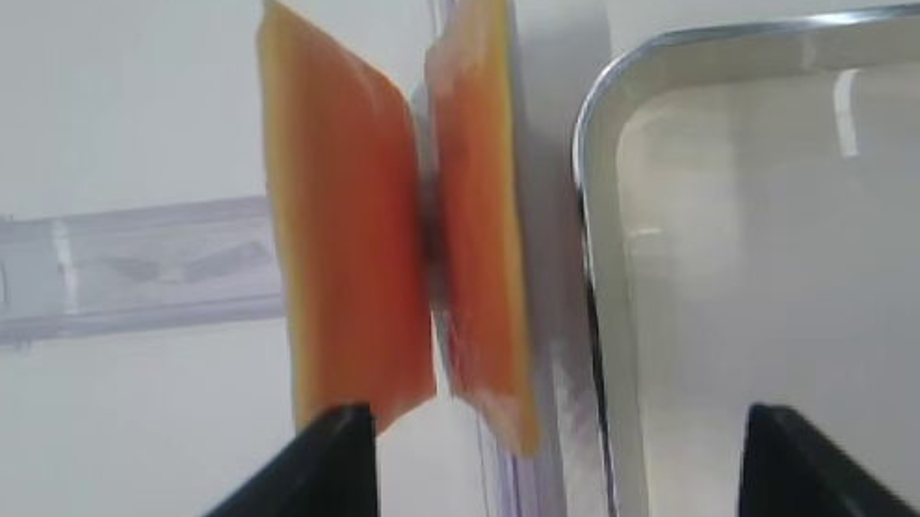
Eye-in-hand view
How much more forward travel do the fingers need to be level with the tray at (604, 385)?
Roughly 0.115m.

left or right to line up w/ the tray at (604, 385)?
Right.

